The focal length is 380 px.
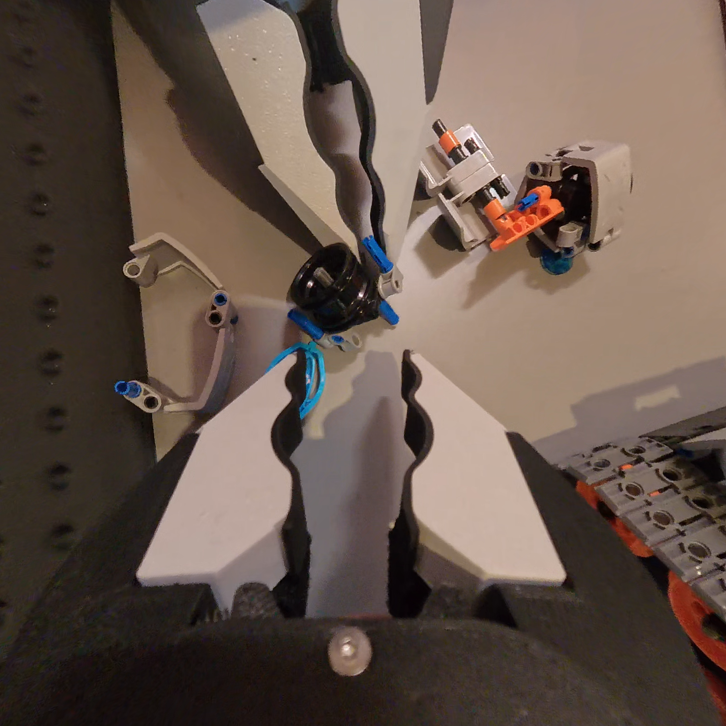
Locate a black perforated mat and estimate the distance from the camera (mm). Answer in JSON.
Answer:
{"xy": [2, 330], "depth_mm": 140}

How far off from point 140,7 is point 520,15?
198 millimetres

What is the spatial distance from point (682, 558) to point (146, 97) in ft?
0.931

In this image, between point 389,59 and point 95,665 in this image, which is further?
point 389,59

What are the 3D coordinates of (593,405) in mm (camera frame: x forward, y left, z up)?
(188, -114, -22)

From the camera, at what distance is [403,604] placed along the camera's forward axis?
15.7 cm

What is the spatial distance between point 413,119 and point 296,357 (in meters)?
0.092

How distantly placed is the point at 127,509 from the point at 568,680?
0.076m

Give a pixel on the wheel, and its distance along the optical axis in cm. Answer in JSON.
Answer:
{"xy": [330, 290], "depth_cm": 14.7}

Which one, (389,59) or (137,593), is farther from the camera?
(389,59)

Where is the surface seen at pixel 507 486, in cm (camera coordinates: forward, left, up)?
(7.7, -3.0, -2.6)

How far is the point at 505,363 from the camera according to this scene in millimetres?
186

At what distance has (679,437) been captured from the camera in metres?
0.152

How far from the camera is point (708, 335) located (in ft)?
0.666

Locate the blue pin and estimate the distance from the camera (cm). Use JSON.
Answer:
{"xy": [374, 251], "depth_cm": 15.8}

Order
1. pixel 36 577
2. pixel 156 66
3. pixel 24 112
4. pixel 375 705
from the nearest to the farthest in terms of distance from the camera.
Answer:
pixel 375 705
pixel 36 577
pixel 24 112
pixel 156 66

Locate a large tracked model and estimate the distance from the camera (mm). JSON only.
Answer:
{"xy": [707, 549], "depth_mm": 115}

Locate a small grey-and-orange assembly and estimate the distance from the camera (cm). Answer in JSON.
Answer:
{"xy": [537, 205], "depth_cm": 17.7}

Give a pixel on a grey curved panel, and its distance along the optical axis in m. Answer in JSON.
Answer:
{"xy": [225, 365], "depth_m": 0.154}

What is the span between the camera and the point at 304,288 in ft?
0.511

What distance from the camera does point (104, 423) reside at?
0.462 ft

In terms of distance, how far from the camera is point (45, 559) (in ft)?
0.415

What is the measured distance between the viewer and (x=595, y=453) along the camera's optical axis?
0.152 m
